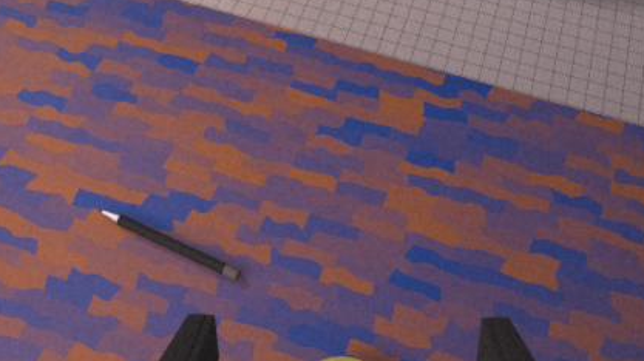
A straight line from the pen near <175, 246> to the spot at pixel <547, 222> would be 29.3 cm long.
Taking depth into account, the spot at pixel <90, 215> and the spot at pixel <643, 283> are 43.2 cm apart.
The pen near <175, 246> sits 42.0 cm from the camera.
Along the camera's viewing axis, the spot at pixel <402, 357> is 39.0 cm out.
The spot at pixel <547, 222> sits 44.0 cm from the camera.
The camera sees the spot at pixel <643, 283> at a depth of 41.6 cm.
